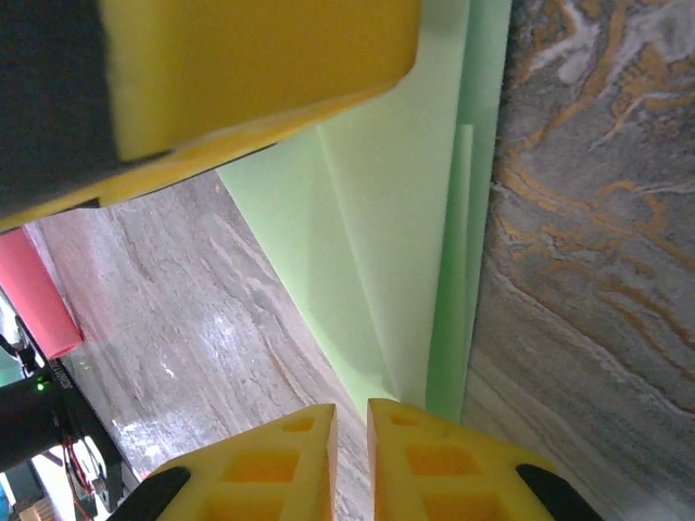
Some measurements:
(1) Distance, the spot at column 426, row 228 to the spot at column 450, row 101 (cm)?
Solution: 2.4cm
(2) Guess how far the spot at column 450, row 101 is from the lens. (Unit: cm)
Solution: 7.3cm
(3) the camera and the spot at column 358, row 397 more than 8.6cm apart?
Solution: yes
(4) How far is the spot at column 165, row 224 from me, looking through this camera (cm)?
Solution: 16.1cm
